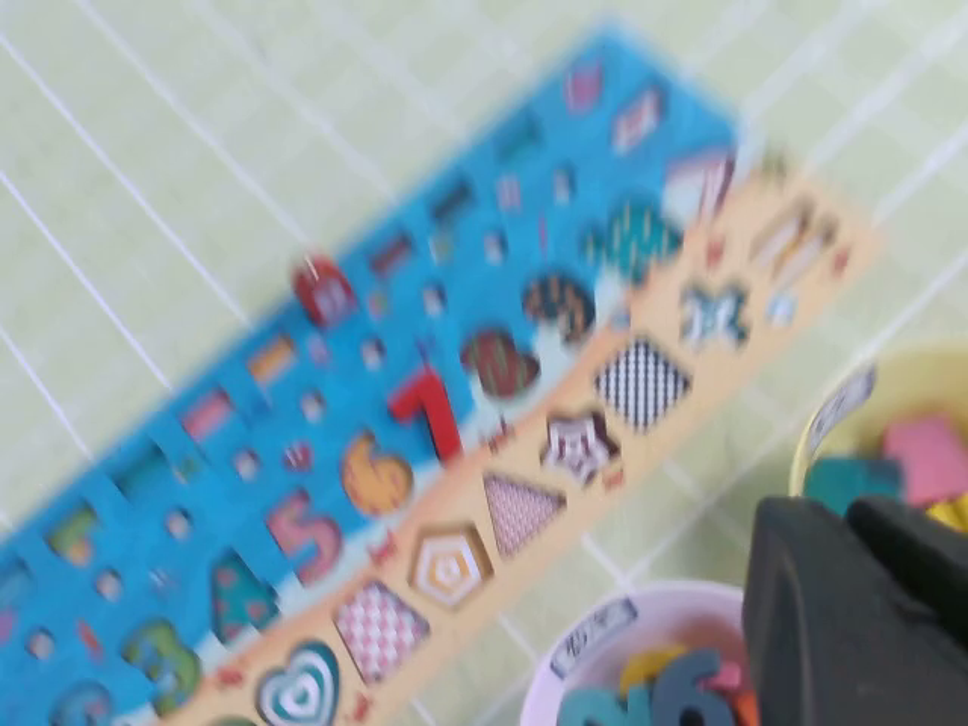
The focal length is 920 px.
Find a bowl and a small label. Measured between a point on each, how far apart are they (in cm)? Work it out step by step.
Bowl: at (693, 613), depth ~ 34.5 cm
Small label: at (613, 616), depth ~ 34.2 cm
Difference in the image plane ~ 3.0 cm
Depth difference = 34.5 - 34.2 = 0.3 cm
Total distance = sqrt(difference in the image plane**2 + depth difference**2) = sqrt(3.0**2 + 0.3**2) = 3.0 cm
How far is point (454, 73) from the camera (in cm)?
49.7
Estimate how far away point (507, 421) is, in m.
0.415
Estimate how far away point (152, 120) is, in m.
0.520
